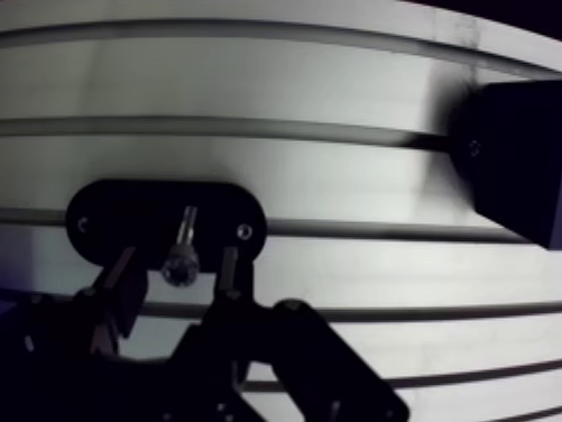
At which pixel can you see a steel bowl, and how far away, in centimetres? No steel bowl in view, so I can't say.
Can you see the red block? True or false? False
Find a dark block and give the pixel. (537, 157)
